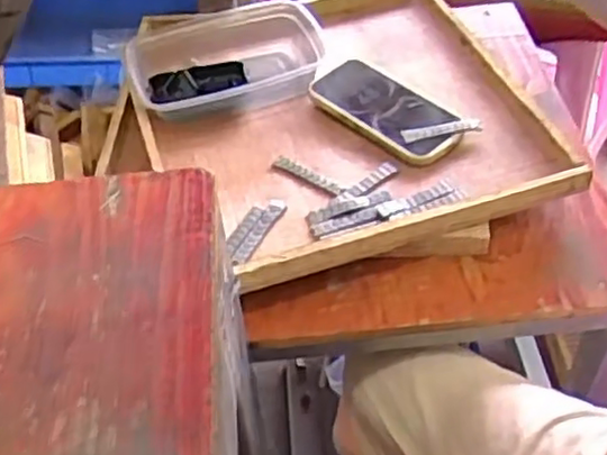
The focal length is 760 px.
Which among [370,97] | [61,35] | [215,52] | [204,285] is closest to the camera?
[204,285]

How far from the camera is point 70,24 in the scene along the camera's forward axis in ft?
4.71

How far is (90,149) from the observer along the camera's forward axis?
904 millimetres

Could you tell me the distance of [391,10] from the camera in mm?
935

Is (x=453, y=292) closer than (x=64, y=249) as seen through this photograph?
No

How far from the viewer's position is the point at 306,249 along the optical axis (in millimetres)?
671

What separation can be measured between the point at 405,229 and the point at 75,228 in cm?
31.4

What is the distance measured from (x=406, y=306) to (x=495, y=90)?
0.926ft

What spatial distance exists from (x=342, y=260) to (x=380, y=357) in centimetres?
11.1

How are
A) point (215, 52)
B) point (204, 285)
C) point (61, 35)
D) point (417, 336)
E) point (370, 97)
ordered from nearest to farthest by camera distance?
point (204, 285)
point (417, 336)
point (370, 97)
point (215, 52)
point (61, 35)

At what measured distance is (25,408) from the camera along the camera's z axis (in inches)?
15.85

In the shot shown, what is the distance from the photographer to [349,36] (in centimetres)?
90.3

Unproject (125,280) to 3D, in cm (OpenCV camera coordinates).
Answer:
(-10.7, 3.2, 45.4)

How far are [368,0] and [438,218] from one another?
0.37m

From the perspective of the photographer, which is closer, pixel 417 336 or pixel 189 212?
pixel 189 212

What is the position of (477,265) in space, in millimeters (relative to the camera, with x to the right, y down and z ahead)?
(164, 36, 717)

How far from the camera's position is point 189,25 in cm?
92.0

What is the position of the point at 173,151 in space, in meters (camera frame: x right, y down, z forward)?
(-0.136, -0.080, 0.786)

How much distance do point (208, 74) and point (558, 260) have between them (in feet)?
1.39

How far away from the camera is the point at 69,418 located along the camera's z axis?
15.63 inches

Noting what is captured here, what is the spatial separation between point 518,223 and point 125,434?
0.47m

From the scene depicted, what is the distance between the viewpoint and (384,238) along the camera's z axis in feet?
2.24

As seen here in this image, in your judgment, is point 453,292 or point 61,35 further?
point 61,35
